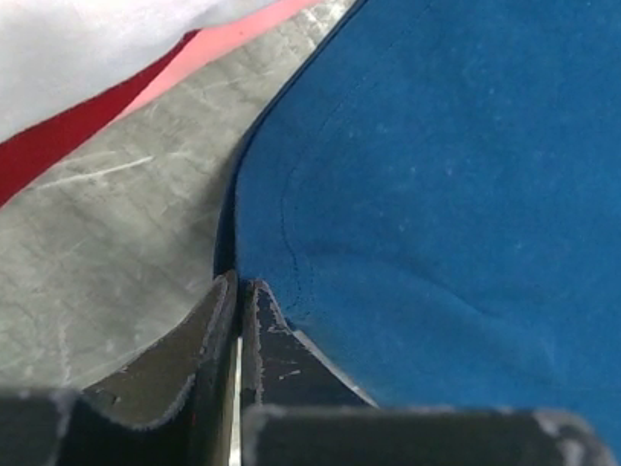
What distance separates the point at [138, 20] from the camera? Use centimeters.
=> 10 cm
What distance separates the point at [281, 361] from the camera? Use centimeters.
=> 9 cm
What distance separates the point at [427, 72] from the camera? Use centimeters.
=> 23 cm
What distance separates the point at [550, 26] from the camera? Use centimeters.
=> 25 cm
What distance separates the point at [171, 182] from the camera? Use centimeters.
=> 19 cm
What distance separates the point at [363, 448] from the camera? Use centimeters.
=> 3 cm
